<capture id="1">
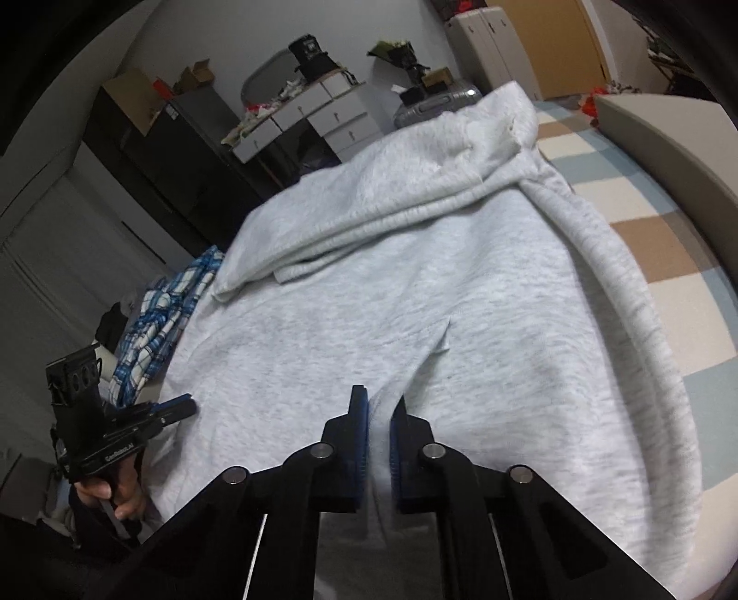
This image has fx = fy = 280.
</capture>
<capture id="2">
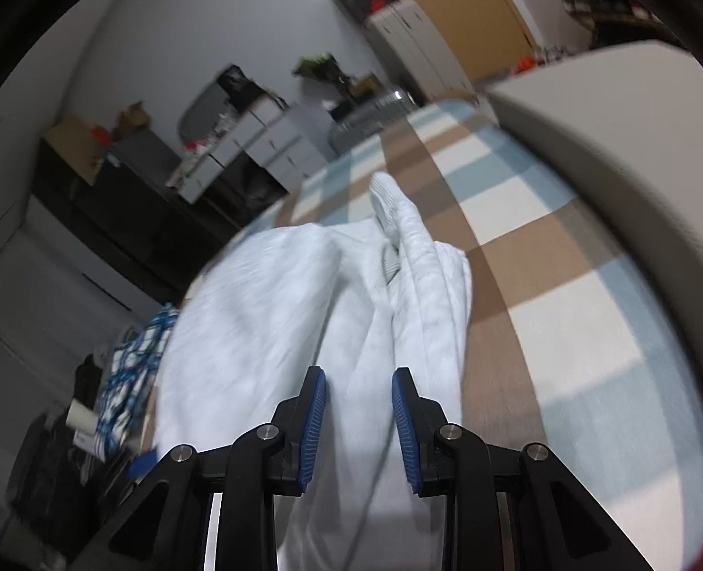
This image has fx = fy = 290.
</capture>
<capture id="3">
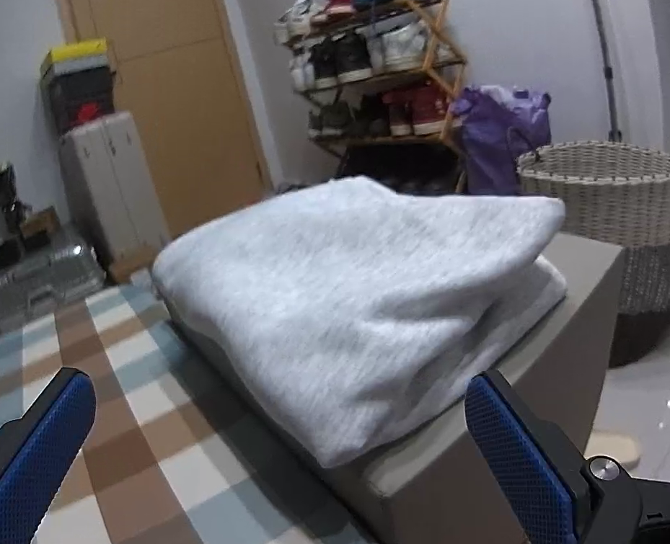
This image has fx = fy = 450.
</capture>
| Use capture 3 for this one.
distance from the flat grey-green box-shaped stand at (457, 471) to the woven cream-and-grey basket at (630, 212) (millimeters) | 766 |
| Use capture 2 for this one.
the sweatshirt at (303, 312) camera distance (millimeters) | 142 |
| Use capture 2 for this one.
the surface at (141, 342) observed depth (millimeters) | 544 |
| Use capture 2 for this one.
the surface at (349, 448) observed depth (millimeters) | 114 |
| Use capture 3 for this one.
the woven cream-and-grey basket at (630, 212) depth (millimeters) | 758 |
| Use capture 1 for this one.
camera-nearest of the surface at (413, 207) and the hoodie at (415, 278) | hoodie at (415, 278) |
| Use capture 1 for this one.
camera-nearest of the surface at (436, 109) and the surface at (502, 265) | surface at (502, 265) |
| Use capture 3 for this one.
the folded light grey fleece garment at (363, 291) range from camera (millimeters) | 292 |
